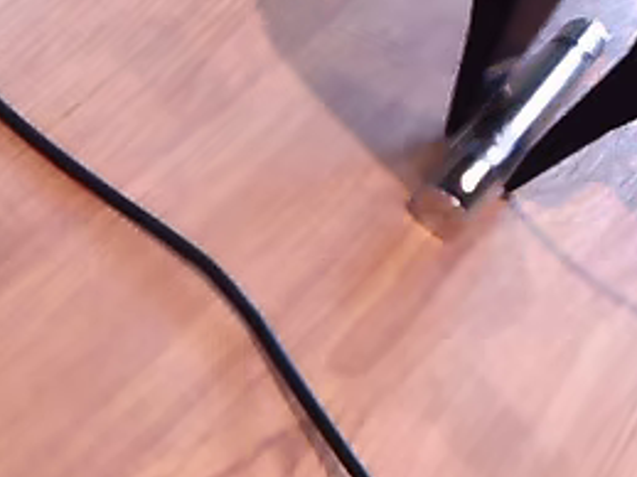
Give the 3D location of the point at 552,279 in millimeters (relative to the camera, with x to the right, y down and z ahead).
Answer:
(70, 12, 339)

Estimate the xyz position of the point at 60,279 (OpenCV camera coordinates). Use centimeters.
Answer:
(-6.6, 1.0, 28.3)

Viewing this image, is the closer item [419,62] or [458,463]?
[458,463]

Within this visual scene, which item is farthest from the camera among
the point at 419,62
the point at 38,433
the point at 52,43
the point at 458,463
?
the point at 419,62

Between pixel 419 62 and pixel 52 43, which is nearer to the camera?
pixel 52 43

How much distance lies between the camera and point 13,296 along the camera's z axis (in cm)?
27.6

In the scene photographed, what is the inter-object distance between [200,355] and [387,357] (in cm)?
5.3

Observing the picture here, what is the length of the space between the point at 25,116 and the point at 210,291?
73mm

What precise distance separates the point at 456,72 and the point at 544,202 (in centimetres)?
5.0

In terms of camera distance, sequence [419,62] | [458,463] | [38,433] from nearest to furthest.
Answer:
1. [38,433]
2. [458,463]
3. [419,62]

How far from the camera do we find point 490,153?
0.33 m

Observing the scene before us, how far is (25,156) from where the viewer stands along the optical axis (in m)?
0.30

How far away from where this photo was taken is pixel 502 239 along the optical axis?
1.119ft

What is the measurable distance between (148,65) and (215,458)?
129 mm

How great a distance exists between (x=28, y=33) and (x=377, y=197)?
11.3 centimetres

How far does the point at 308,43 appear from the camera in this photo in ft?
1.19

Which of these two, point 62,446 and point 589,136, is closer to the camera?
point 62,446

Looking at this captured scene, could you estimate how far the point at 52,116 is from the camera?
31.3 centimetres

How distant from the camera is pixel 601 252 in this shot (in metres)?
0.35

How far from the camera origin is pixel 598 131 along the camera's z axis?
12.43 inches

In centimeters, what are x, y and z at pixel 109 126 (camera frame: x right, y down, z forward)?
(-5.9, -3.2, 31.7)

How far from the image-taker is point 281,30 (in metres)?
0.36

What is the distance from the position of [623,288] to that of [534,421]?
2.47 inches
